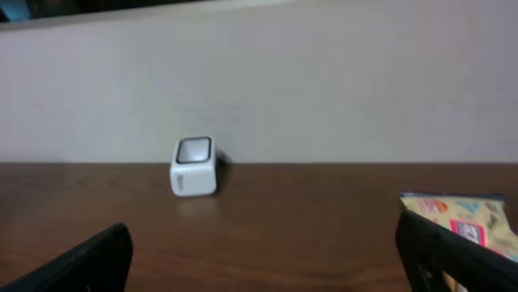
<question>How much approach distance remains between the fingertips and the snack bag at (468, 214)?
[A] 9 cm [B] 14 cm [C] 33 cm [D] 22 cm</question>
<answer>D</answer>
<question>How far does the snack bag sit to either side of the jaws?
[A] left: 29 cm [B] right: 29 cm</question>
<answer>B</answer>
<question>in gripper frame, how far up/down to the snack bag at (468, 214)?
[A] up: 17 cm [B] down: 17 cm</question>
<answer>B</answer>
